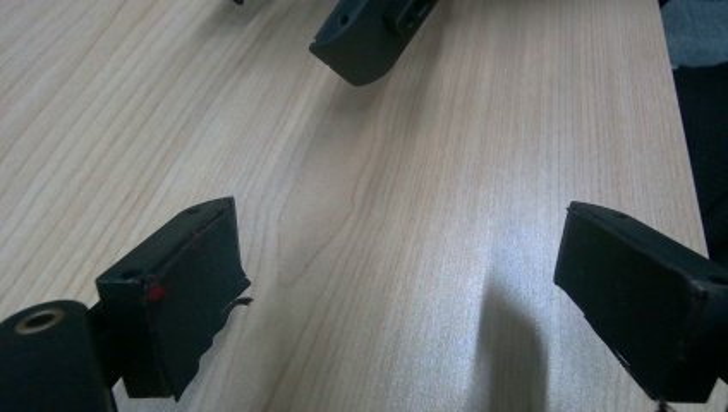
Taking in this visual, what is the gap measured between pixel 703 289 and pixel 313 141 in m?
0.116

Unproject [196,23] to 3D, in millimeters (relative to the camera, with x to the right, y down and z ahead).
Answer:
(-79, -86, 174)

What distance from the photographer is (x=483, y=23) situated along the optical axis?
0.179 metres

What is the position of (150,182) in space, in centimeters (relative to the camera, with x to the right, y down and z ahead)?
(-7.5, -0.8, 13.0)

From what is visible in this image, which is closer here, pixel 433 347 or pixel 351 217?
pixel 433 347

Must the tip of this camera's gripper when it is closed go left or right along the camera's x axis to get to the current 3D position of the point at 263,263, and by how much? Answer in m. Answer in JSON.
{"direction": "left", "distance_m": 0.041}

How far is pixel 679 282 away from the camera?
0.061 meters

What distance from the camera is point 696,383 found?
0.208 ft

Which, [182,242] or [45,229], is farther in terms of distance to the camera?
[45,229]

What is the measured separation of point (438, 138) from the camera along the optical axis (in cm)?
14.3

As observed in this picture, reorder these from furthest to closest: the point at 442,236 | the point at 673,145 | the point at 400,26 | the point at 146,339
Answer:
the point at 673,145 > the point at 442,236 > the point at 400,26 > the point at 146,339

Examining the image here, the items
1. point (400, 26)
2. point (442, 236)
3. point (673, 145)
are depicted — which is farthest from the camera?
point (673, 145)

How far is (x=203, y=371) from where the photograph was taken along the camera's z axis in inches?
3.96

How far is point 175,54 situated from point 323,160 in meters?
0.089

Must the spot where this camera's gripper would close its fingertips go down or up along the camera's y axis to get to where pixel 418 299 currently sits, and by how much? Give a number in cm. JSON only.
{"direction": "down", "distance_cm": 2.0}

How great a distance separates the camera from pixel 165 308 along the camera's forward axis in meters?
0.062

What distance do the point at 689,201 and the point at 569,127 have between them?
0.048 meters

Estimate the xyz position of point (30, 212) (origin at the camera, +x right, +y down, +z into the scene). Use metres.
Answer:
(-0.112, 0.002, 0.124)

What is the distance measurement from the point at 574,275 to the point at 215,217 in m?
0.083

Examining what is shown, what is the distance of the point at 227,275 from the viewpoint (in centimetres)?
8.3

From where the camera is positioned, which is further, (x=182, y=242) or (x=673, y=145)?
(x=673, y=145)

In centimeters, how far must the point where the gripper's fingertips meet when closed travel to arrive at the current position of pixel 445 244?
1.9

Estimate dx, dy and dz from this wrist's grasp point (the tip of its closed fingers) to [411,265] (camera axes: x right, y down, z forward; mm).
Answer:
(5, 11, 3)

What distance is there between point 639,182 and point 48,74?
23.9cm

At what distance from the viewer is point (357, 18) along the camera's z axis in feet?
0.310

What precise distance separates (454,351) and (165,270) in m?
0.078

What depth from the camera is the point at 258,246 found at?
0.119m
